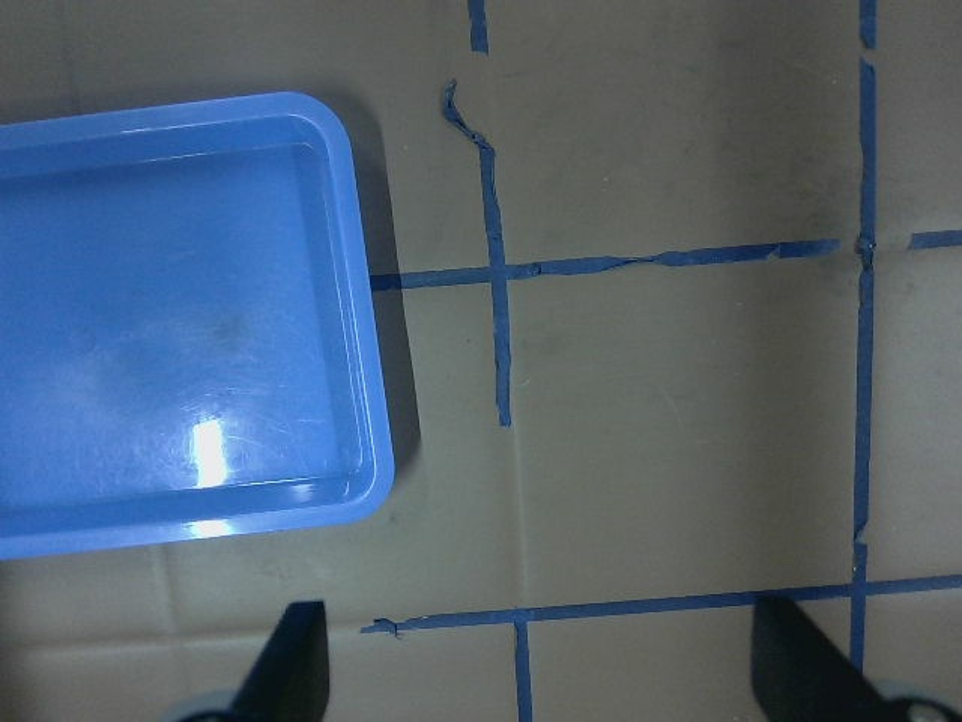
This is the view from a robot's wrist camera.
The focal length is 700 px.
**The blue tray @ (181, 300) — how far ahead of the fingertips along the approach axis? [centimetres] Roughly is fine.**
about 30 cm

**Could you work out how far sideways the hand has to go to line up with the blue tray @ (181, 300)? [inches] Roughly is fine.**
8 in to the left

